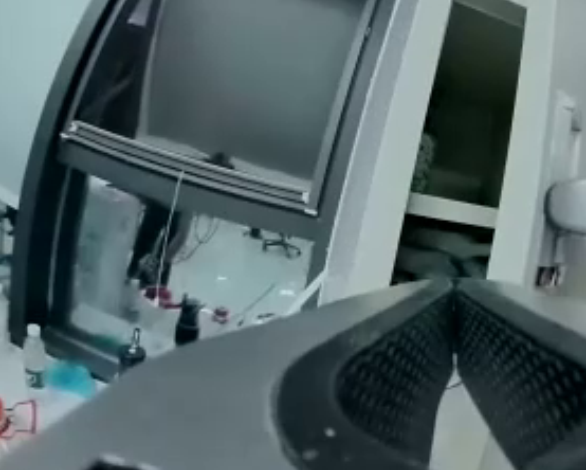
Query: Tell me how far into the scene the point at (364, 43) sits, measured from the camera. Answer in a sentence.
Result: The z-distance from the camera to the point at (364, 43) is 84.8 centimetres.
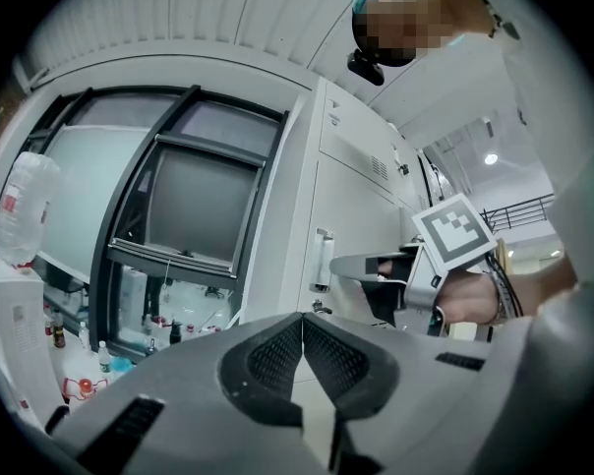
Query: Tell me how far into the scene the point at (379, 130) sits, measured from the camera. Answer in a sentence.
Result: The z-distance from the camera to the point at (379, 130) is 45.4 centimetres.
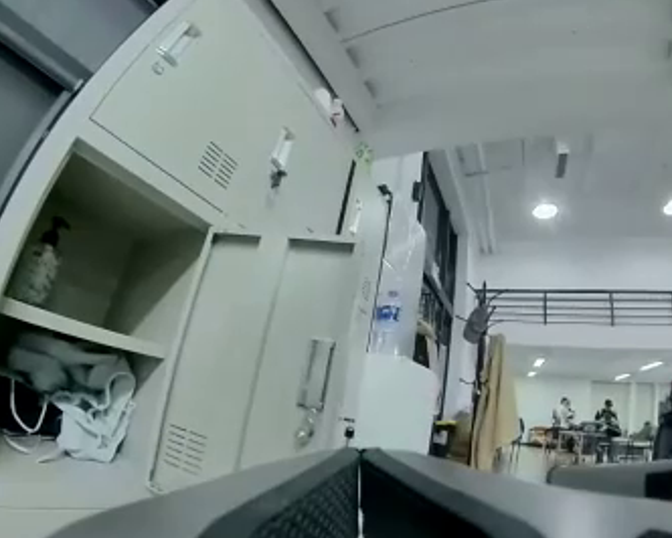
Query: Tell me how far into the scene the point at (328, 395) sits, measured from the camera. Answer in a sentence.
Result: The z-distance from the camera to the point at (328, 395) is 35.6 centimetres.
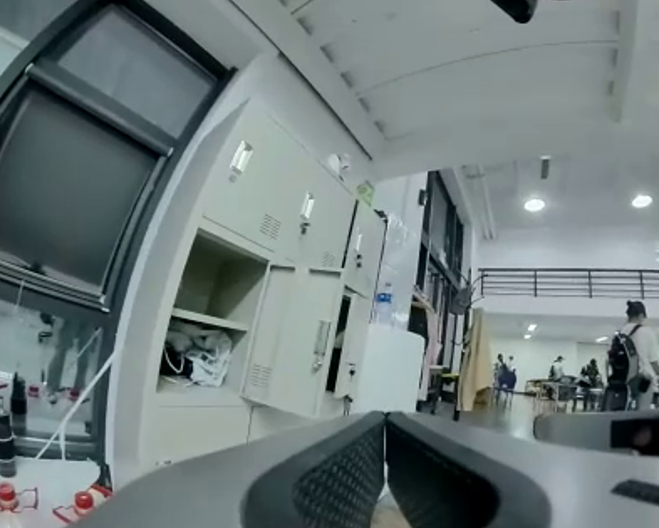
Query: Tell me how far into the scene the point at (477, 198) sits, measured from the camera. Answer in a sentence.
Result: The z-distance from the camera to the point at (477, 198) is 526.0 centimetres.
